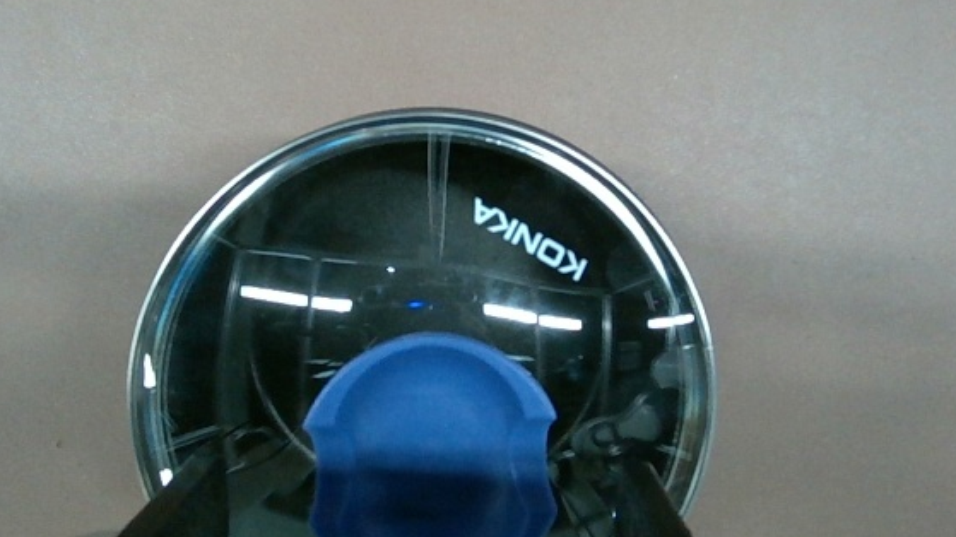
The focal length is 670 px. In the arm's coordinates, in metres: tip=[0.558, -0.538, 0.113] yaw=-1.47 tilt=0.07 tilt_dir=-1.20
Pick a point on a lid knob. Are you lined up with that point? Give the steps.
Lid knob: pixel (431, 466)
Where the gripper would land: (422, 499)
Offset right in the image ~ 0.003 m
Offset up in the image ~ 0.015 m
Image right, in the arm's axes = (cos(yaw), sin(yaw)) = (cos(-1.47), sin(-1.47)) = (0.101, -0.995)
Image up, in the arm's axes = (-sin(yaw), cos(yaw)) = (0.995, 0.101)
Move = offset right * image right + offset up * image up = 0.003 * (0.101, -0.995) + 0.015 * (0.995, 0.101) = (0.015, -0.001) m
New position = tip + move = (0.558, -0.538) + (0.015, -0.001) = (0.573, -0.539) m
Length of the move = sqrt(0.015**2 + (-0.001)**2) = 0.015 m
Lined up (within 0.02 m)? 0.015 < 0.02, so yes
